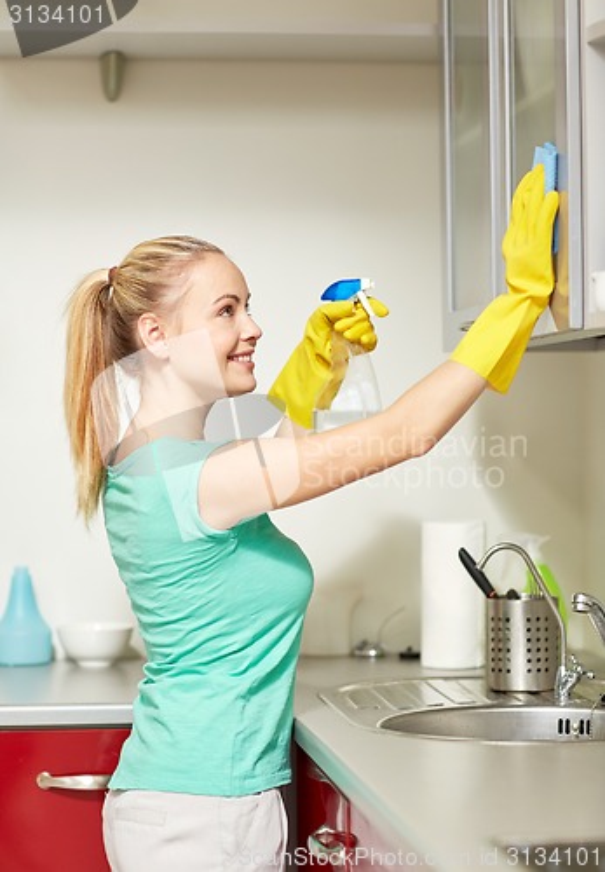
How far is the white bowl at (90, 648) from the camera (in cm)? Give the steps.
Edges: (57, 633), (133, 631)
Actual size ≈ 13.1 cm
Apparent size = sqrt((133 - 57)^2 + (633 - 631)^2) = 76 px
Focal length ≈ 1480 px
Depth = focal length * actual size / apparent size = 1480 * 13.1 / 76 = 255.1 cm
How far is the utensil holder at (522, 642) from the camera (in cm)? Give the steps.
Edges: (522, 593), (522, 693)
Actual size ≈ 15.3 cm
Apparent size = 693 - 593 = 100 px
Depth = focal length * actual size / apparent size = 1480 * 15.3 / 100 = 226.4 cm
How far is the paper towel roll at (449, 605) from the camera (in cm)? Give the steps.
Edges: (453, 522), (453, 670)
Actual size ≈ 25.3 cm
Apparent size = 670 - 522 = 148 px
Depth = focal length * actual size / apparent size = 1480 * 25.3 / 148 = 253.0 cm
